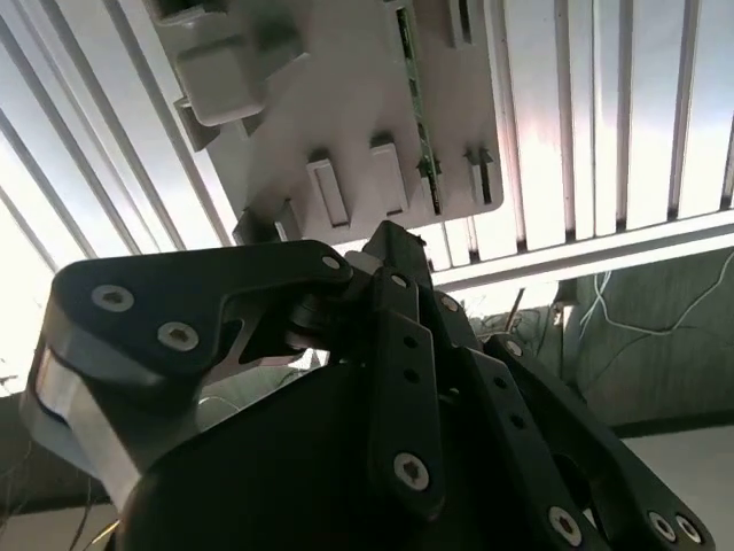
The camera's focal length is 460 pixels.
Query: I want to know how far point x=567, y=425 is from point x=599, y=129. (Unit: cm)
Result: 28.8 centimetres
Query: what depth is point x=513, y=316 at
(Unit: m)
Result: 1.345 metres
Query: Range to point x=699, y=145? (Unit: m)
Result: 0.330 metres
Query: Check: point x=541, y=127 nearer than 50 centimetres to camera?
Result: Yes
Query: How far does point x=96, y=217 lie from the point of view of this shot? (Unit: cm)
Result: 36.9 centimetres
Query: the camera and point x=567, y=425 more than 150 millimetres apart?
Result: No
